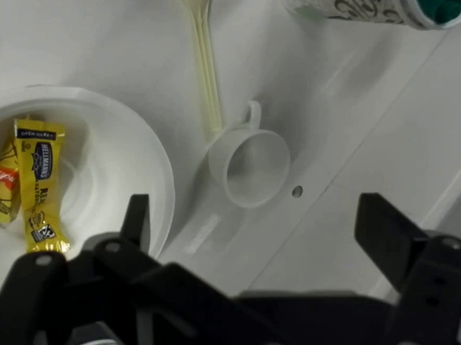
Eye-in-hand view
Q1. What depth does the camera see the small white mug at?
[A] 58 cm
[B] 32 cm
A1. [B] 32 cm

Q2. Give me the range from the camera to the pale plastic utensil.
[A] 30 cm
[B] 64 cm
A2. [A] 30 cm

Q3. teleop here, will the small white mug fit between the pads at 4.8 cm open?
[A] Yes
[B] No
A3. [B] No

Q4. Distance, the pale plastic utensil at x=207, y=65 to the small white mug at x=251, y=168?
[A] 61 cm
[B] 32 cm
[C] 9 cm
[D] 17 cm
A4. [C] 9 cm

